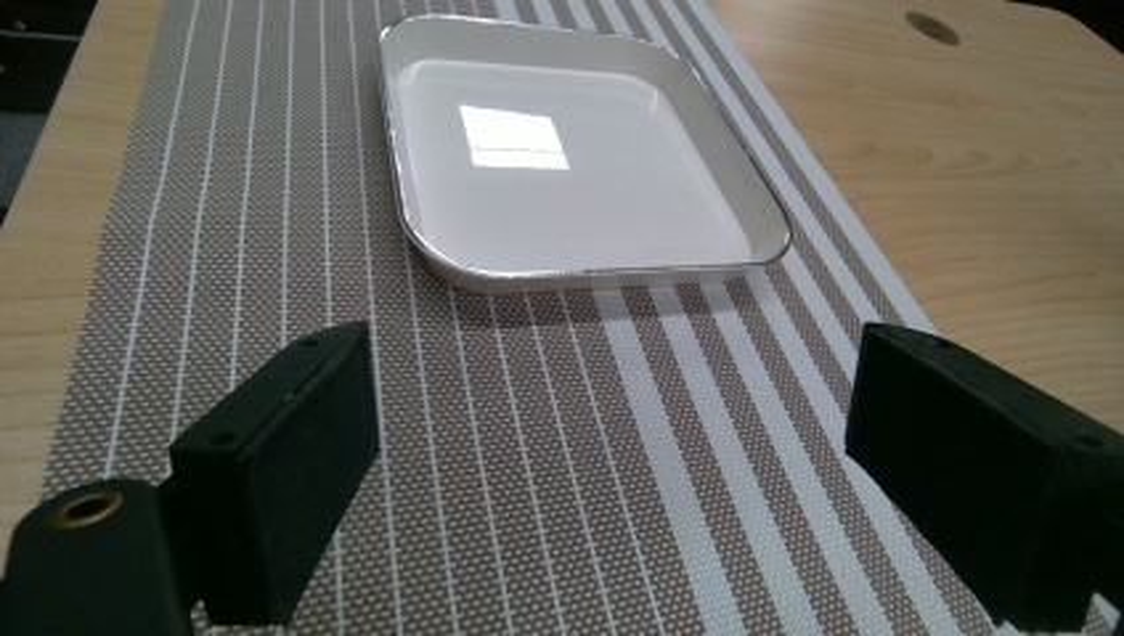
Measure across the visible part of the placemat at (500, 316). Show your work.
Actual size ~ 29.9 cm
Edges: (86, 316), (923, 316)
Size in pixels = 923 - 86 = 837 px
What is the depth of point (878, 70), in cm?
38.5
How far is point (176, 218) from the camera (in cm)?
18.2
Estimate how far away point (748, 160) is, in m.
0.25
